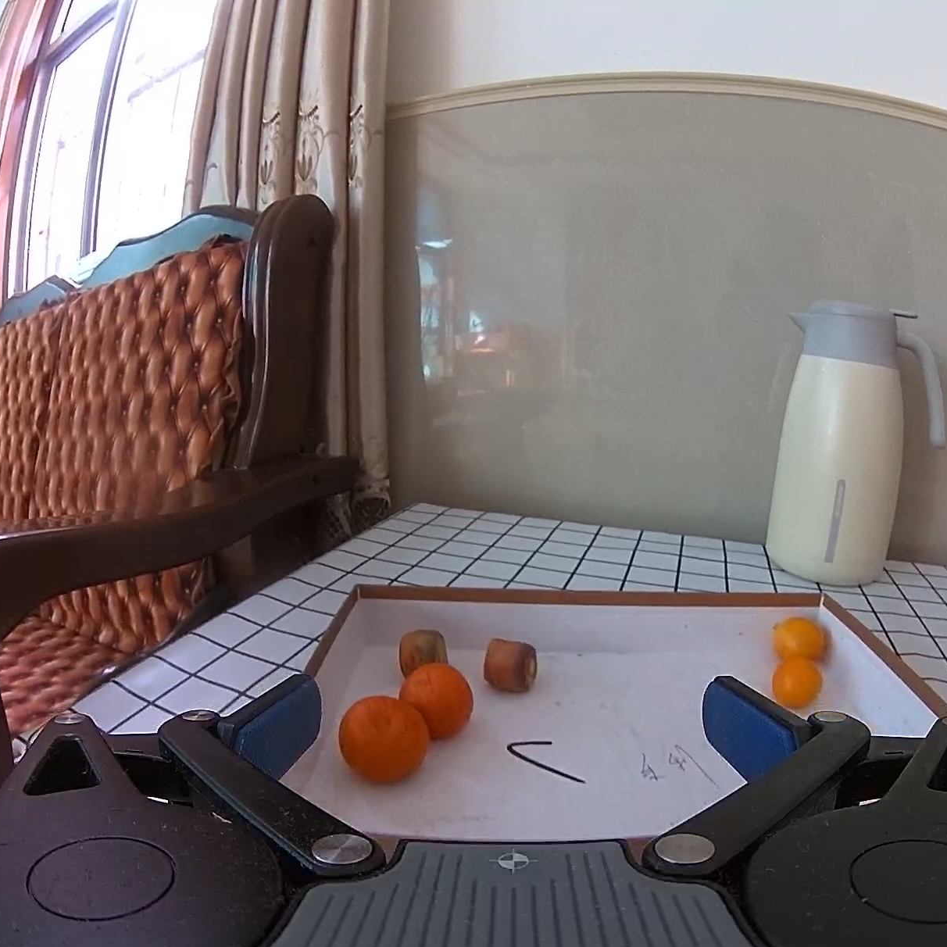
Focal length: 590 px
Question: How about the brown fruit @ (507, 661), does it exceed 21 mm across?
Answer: yes

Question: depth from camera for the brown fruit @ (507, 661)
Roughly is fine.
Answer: Close to 331 mm.

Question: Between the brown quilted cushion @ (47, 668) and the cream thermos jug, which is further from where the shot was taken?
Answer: The brown quilted cushion is the farther one.

